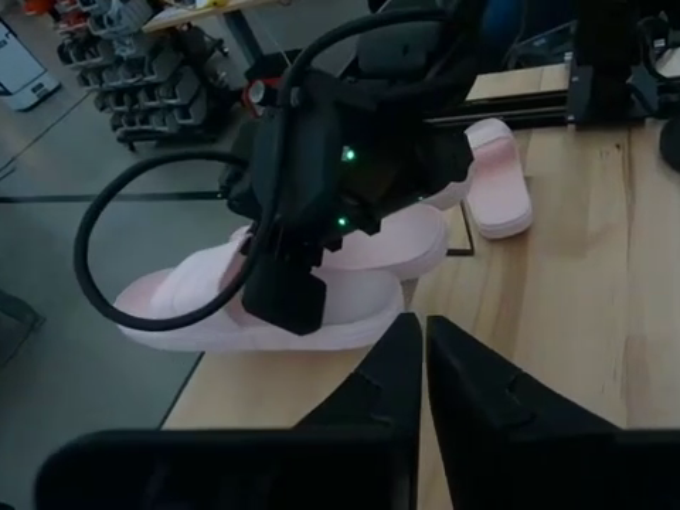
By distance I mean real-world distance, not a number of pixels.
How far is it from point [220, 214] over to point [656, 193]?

220 cm.

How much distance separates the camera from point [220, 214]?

249 cm.

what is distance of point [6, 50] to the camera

478 cm.

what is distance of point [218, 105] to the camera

308 cm.

